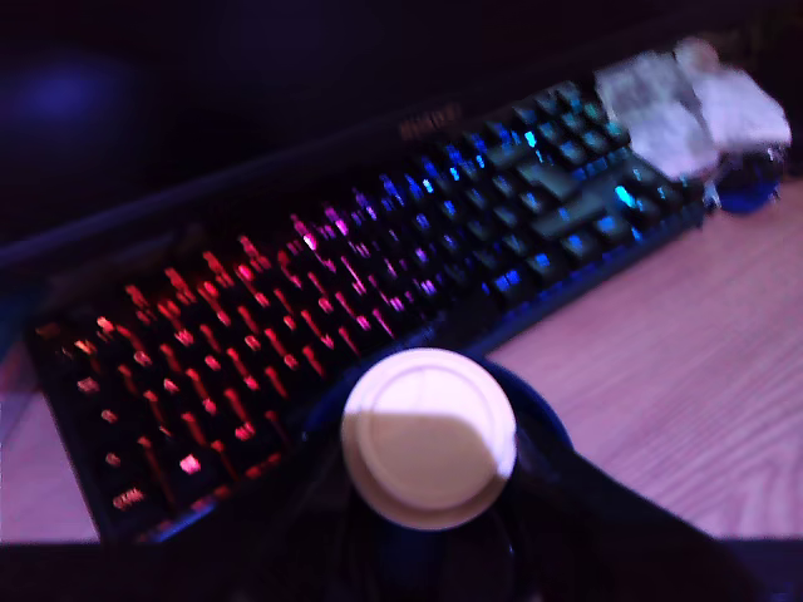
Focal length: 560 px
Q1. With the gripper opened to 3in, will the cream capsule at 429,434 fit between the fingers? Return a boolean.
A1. true

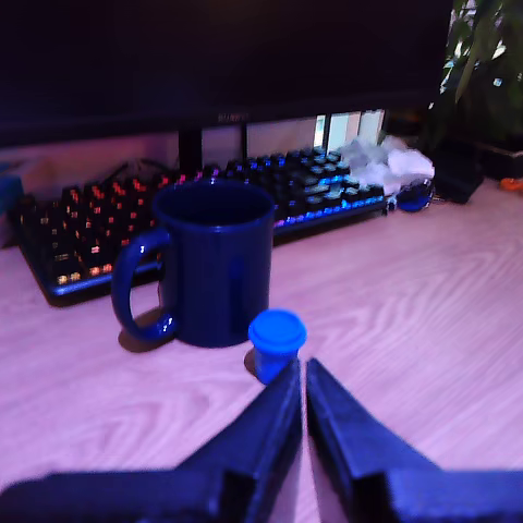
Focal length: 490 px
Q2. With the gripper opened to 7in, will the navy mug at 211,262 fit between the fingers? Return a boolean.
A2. true

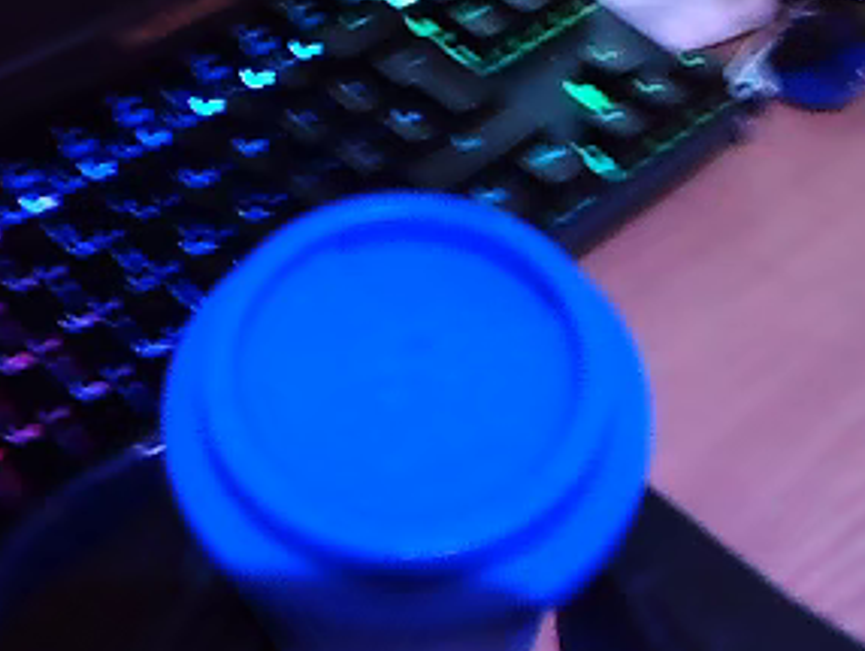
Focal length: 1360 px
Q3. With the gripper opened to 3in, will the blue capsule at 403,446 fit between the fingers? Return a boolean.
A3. true

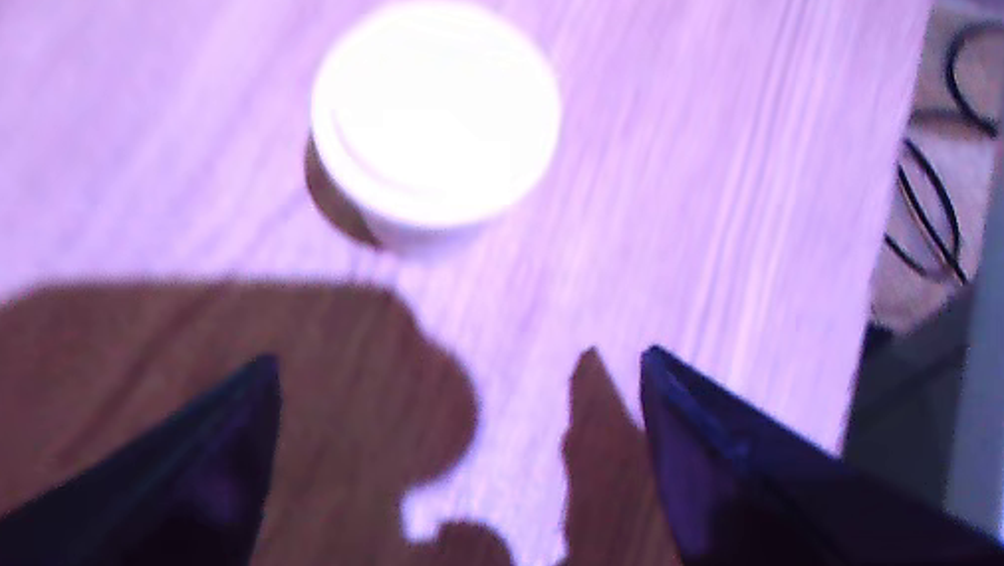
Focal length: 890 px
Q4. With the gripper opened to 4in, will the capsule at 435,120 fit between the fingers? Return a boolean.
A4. true

